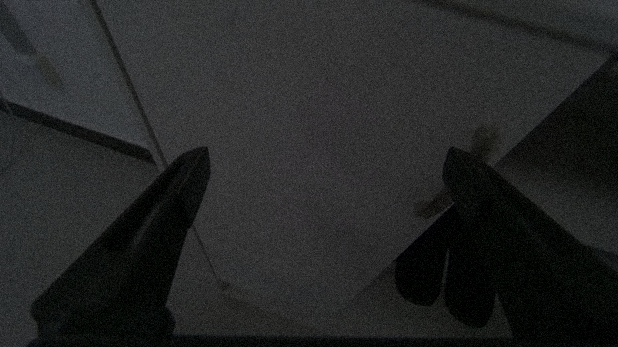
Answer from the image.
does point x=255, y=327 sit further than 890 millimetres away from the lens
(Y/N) N
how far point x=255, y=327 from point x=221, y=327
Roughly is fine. about 71 millimetres
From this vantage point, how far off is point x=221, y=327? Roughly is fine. about 657 millimetres
